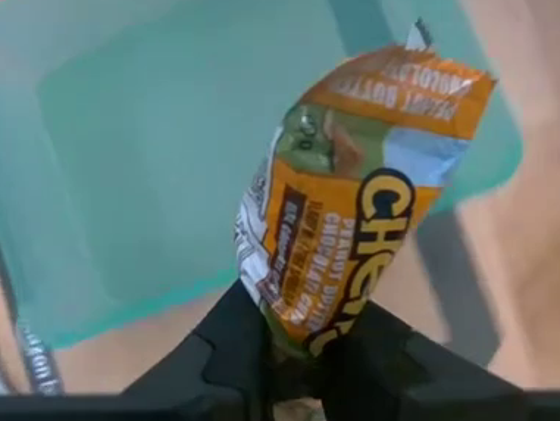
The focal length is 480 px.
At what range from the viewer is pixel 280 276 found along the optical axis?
3.06 inches

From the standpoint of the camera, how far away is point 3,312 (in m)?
0.314

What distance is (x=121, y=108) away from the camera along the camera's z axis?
11.99 inches

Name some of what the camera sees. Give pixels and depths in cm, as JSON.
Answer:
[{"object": "orange granola bar", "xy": [360, 209], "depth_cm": 7.0}]

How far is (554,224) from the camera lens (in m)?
0.267

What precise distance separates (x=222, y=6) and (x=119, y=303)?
0.199 m

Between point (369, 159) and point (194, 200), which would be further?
point (194, 200)

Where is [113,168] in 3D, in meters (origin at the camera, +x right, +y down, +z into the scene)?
(-0.109, -0.027, 0.304)

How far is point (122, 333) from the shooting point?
29.9 centimetres

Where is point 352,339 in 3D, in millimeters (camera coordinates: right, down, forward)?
(11, 20, 75)

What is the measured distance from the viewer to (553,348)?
265 millimetres

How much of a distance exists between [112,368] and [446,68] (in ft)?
0.964

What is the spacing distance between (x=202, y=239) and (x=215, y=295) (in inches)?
1.40

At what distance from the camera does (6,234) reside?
0.242 meters

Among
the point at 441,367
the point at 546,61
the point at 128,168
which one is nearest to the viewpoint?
the point at 441,367

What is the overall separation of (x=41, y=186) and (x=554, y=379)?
314 mm

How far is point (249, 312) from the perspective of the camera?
82 mm

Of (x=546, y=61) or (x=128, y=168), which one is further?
(x=128, y=168)
